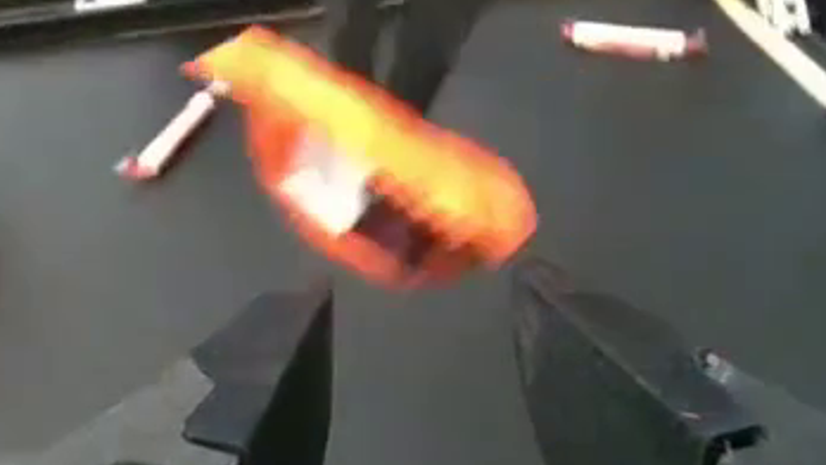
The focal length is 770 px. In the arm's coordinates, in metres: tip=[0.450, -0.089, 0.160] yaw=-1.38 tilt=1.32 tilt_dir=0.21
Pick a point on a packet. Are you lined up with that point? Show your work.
Packet: pixel (359, 172)
Where the gripper would land if lowered straight down: below the picture
Offset right in the picture: about -0.008 m
Offset up in the picture: about 0.018 m
Picture right, in the arm's axes = (cos(yaw), sin(yaw)) = (cos(-1.38), sin(-1.38)) = (0.190, -0.982)
Picture up, in the arm's axes = (-sin(yaw), cos(yaw)) = (0.982, 0.190)
Move = offset right * picture right + offset up * picture up = -0.008 * (0.190, -0.982) + 0.018 * (0.982, 0.190) = (0.016, 0.011) m
Target = tip + move = (0.450, -0.089) + (0.016, 0.011) = (0.466, -0.078) m
Distance to move = sqrt(0.016^2 + 0.011^2) = 0.019 m
Lined up (within 0.02 m)? 0.019 < 0.02, so yes
